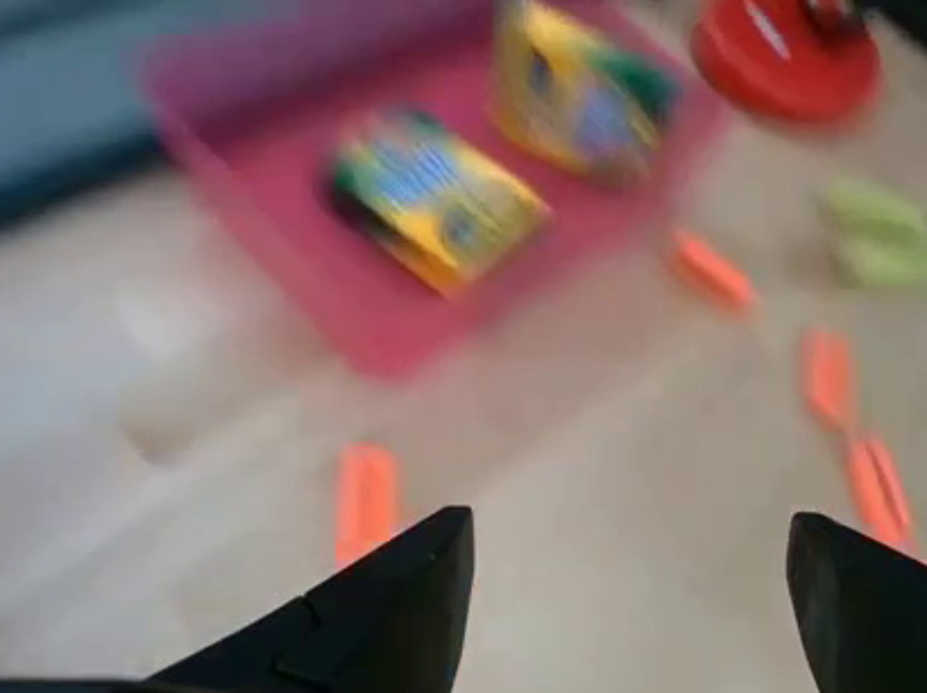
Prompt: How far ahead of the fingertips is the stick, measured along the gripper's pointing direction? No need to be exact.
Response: 20 cm

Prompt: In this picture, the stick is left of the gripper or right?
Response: left

